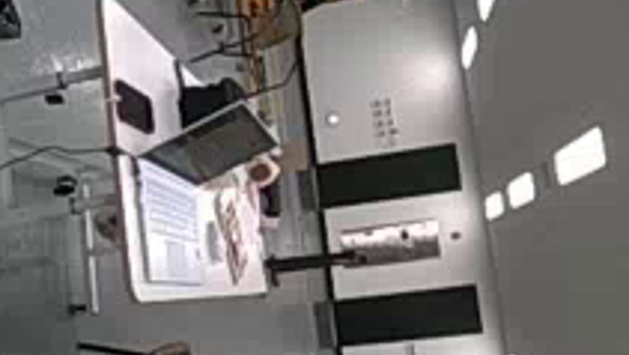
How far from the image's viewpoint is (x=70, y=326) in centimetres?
220.1

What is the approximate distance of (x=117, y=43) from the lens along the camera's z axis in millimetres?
1245

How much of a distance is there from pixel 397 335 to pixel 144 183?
7219 millimetres

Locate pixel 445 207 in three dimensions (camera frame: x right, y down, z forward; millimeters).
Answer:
(1552, 369, 7937)

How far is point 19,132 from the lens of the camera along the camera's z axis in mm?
2101

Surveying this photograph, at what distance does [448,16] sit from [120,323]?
20.617ft

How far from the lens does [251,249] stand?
6.790 feet

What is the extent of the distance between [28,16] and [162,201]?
4.620 ft

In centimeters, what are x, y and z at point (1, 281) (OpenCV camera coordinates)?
(-94.6, 31.4, 186.0)

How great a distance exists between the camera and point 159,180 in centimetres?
130.5

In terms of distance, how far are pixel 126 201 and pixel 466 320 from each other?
7348 mm

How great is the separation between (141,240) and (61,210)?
21.4 cm

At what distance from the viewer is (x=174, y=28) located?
409.3 cm

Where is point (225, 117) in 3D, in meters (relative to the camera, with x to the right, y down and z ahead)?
(-0.174, -0.113, 1.241)

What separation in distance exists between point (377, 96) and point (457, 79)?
3.128 ft

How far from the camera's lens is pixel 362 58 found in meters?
8.006

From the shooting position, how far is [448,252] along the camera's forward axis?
7980 millimetres

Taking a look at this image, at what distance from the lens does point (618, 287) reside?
15.056 ft
